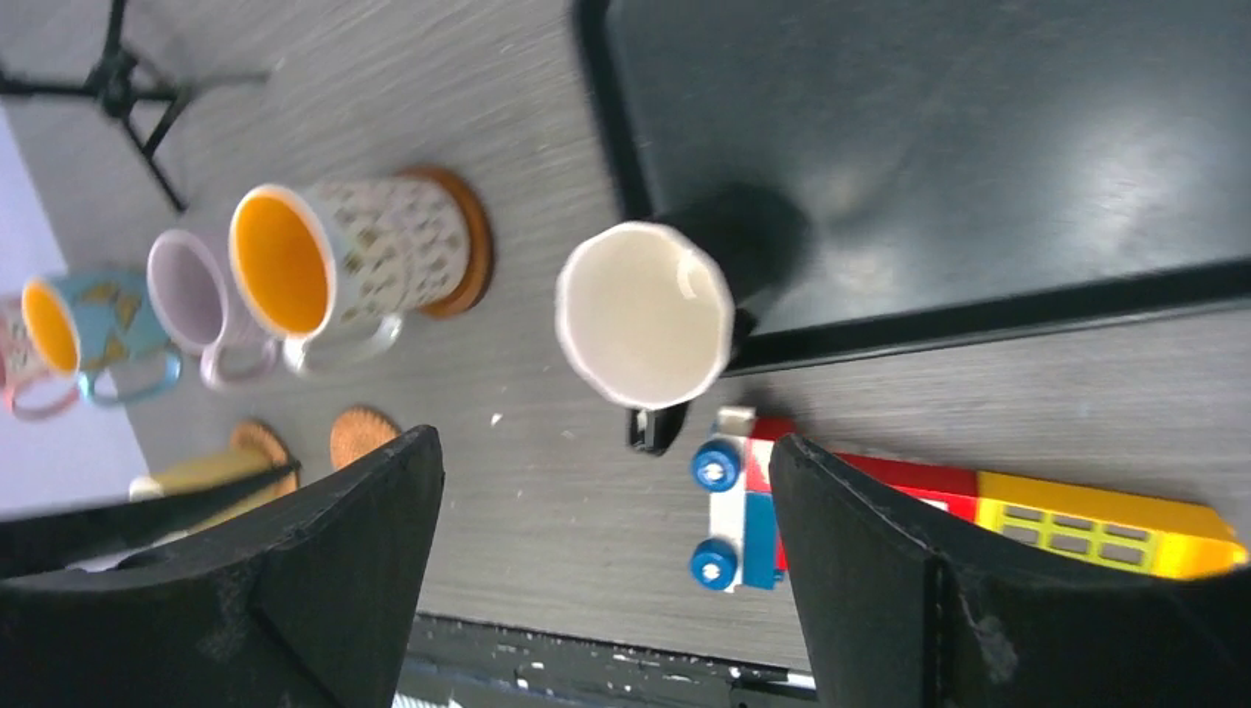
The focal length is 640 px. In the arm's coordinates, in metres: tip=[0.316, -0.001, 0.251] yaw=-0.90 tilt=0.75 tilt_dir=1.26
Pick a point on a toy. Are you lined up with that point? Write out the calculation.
Toy: at (1139, 534)
Spot straight below the gripper: (808, 291)
Gap right in the image ≈ 0.162 m
Gap up in the image ≈ -0.098 m
Image right, in the arm's axes = (cos(yaw), sin(yaw)) = (cos(-0.90), sin(-0.90)) = (0.622, -0.783)
Image up, in the arm's axes = (-sin(yaw), cos(yaw)) = (0.783, 0.622)
Move = gap right × image right + gap up × image up = 0.162 × (0.622, -0.783) + (-0.098) × (0.783, 0.622) = (0.024, -0.188) m
Goal = tip + move = (0.316, -0.001) + (0.024, -0.188) = (0.340, -0.189) m
Length of the move = √(0.024² + (-0.188)²) = 0.190 m
Lined up (within 0.02 m)? 0.190 ≥ 0.02, so no
